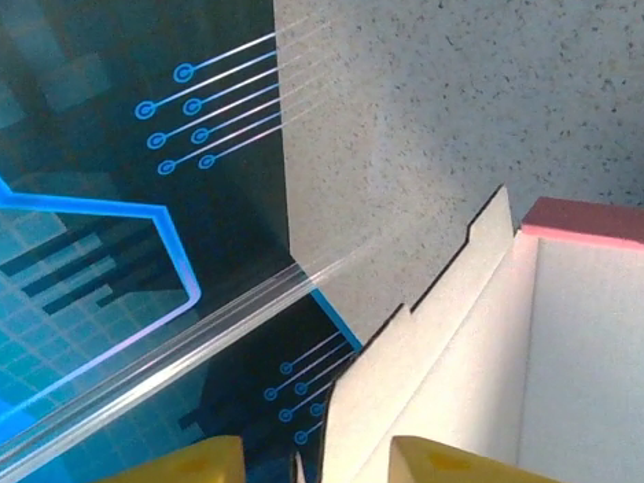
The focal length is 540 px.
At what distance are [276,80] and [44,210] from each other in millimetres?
234

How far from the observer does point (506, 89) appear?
274 millimetres

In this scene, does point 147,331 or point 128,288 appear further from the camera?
point 147,331

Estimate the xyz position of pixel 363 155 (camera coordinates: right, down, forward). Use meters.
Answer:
(0.033, -0.069, 0.436)

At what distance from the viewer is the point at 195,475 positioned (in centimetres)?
7.4

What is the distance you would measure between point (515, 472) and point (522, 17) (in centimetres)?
22.4

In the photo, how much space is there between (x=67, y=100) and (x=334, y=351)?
1.679 ft

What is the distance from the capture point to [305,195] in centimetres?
59.6

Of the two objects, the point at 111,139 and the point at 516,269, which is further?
the point at 111,139

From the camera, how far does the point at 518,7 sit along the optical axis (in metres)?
0.24

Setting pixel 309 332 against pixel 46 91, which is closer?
pixel 46 91

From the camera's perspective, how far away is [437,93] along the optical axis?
12.60 inches

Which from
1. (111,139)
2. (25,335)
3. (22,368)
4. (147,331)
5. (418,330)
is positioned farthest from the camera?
(147,331)

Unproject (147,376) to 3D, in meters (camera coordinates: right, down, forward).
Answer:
(-0.239, 0.185, 0.721)

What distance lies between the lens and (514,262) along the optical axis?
0.18m

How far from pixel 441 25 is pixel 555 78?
72mm

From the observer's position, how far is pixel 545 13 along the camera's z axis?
0.23 meters

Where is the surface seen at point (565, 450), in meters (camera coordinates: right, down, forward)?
(0.106, 0.091, 0.232)

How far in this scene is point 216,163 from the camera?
53.7 centimetres

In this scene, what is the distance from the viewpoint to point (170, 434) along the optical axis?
712mm

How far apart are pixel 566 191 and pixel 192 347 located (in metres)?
0.58

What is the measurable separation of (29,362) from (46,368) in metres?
0.03

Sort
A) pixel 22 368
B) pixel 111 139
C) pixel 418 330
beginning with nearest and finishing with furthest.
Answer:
pixel 418 330 < pixel 111 139 < pixel 22 368
